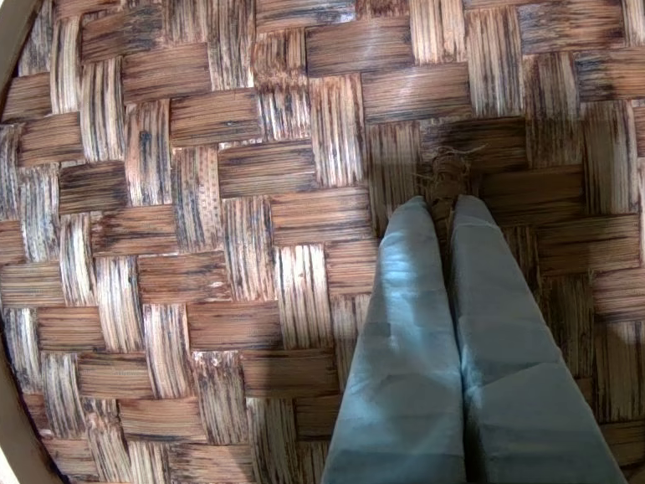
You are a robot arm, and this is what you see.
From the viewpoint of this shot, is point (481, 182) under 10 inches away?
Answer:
Yes.
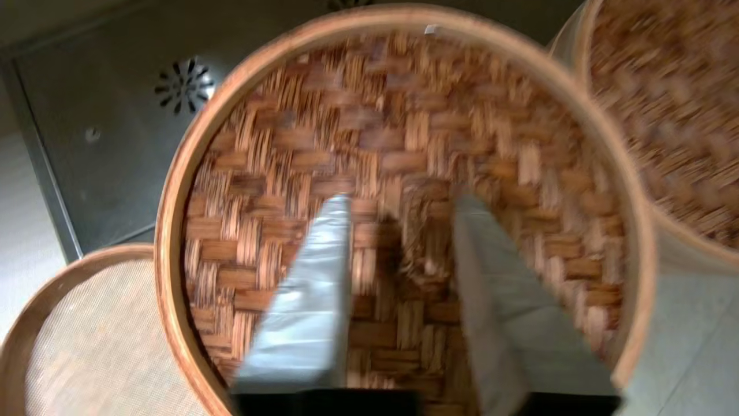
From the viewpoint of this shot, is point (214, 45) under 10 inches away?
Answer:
No.
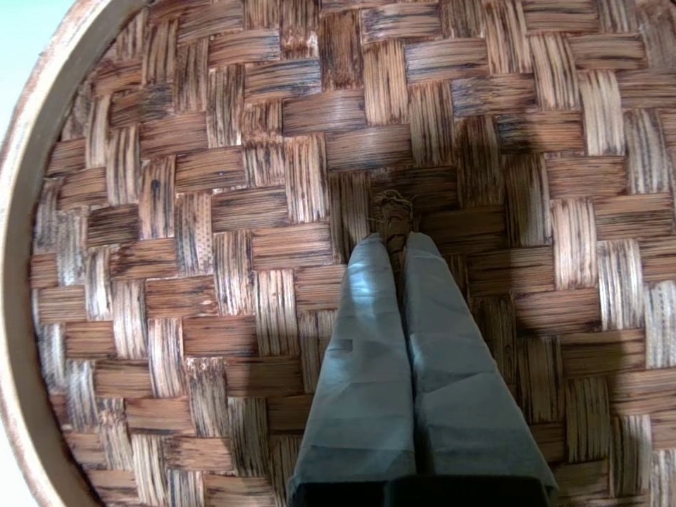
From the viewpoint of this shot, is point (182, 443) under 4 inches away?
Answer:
No.
